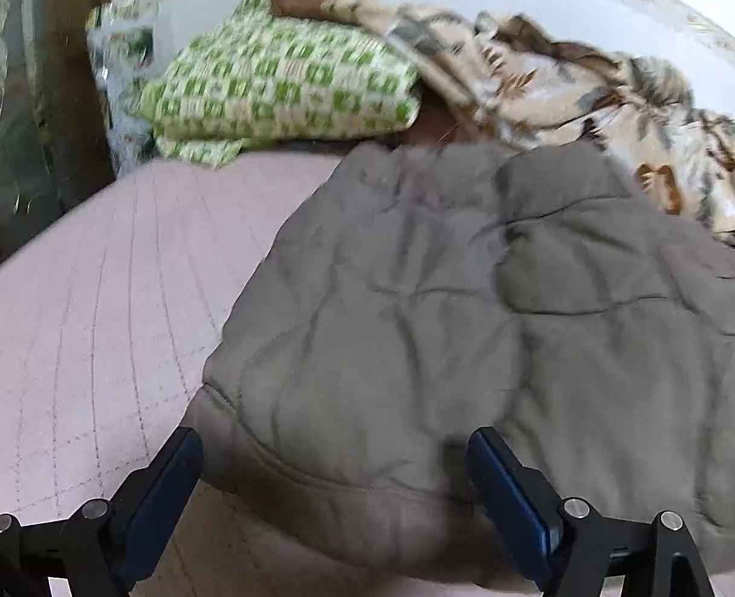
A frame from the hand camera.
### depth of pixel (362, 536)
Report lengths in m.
0.109m

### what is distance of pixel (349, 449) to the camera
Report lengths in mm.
118mm

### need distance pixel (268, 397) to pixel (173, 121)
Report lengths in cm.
65.9cm

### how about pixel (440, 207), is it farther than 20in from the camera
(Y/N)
N

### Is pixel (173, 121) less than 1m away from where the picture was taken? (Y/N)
Y

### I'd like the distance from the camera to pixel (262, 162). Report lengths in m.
0.595m

